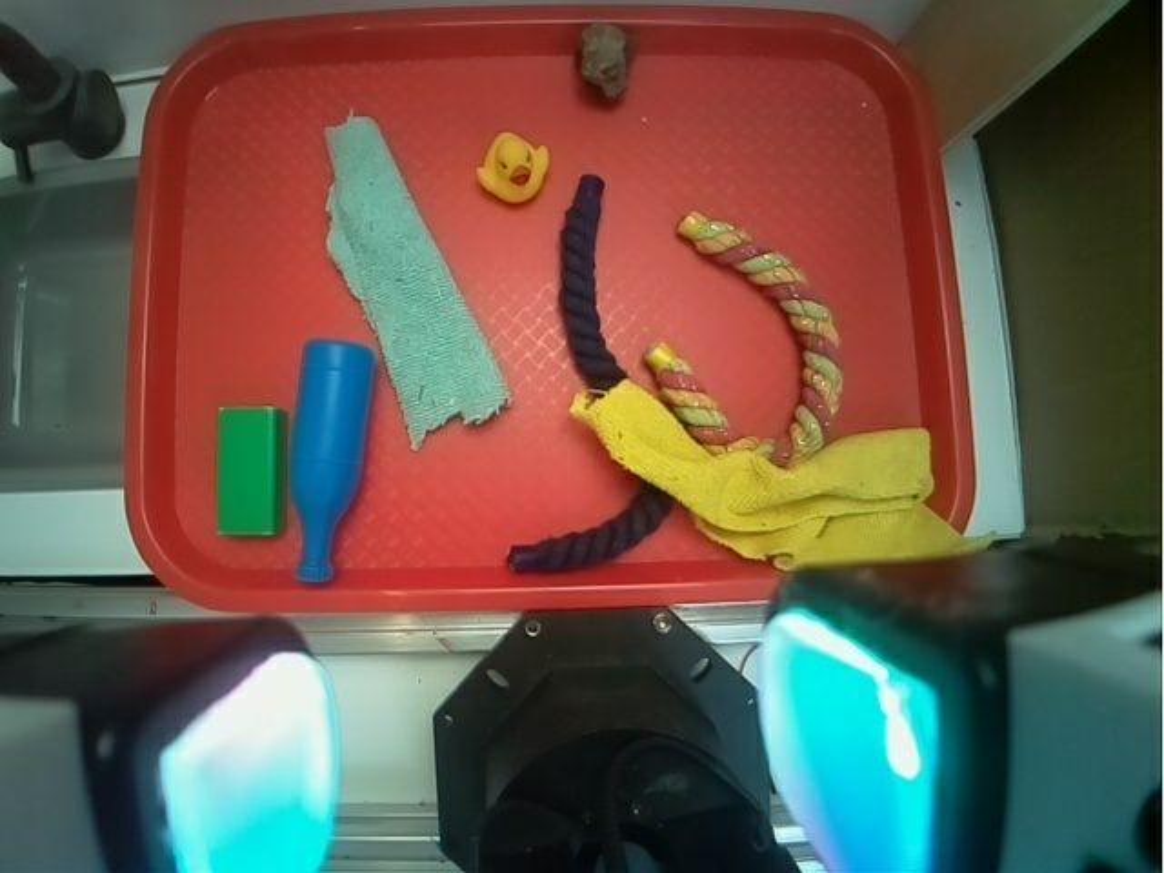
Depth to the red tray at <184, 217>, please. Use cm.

29.6 cm

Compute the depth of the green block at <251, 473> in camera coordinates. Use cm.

27.6 cm

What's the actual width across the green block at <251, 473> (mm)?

32 mm

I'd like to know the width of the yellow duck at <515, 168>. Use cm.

3.2 cm

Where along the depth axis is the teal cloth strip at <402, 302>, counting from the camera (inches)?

11.5 in

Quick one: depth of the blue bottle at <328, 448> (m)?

0.270 m

